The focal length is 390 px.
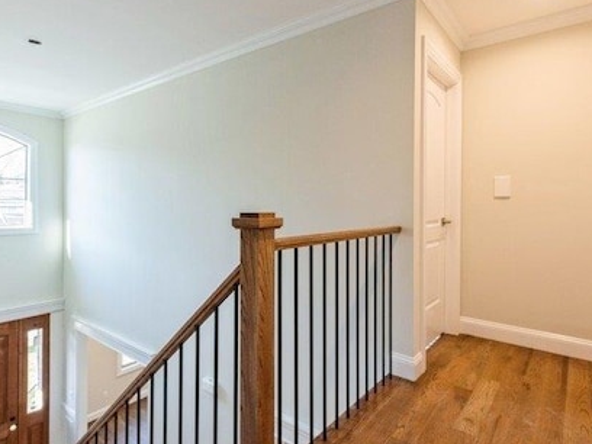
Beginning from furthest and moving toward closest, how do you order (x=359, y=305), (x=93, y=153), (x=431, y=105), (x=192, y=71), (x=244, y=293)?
1. (x=93, y=153)
2. (x=192, y=71)
3. (x=431, y=105)
4. (x=359, y=305)
5. (x=244, y=293)

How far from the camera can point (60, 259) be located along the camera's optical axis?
17.2 ft

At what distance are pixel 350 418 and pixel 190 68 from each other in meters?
3.06

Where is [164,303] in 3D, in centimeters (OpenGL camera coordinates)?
(-132, -81, -387)

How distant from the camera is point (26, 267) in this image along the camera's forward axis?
490 centimetres

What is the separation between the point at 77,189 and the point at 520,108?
494cm

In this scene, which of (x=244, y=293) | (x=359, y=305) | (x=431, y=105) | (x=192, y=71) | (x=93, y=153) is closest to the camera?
(x=244, y=293)

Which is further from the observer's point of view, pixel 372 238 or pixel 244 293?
pixel 372 238

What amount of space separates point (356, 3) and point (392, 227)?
142cm

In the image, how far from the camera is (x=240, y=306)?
4.59 ft

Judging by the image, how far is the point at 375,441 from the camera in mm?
1797

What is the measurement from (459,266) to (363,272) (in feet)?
3.58

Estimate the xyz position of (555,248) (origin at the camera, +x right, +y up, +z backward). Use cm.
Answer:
(173, -17, -283)

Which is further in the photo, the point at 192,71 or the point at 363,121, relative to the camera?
the point at 192,71

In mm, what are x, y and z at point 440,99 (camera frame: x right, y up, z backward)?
(1051, 914, -2946)

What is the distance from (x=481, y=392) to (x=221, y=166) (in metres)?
2.38

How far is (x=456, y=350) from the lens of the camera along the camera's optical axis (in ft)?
9.52

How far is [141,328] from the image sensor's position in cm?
413

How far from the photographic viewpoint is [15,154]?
4.77 m

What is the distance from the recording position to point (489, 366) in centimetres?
264

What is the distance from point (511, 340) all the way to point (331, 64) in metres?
2.34

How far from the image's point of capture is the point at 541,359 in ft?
9.13

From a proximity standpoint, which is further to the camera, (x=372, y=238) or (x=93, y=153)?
(x=93, y=153)
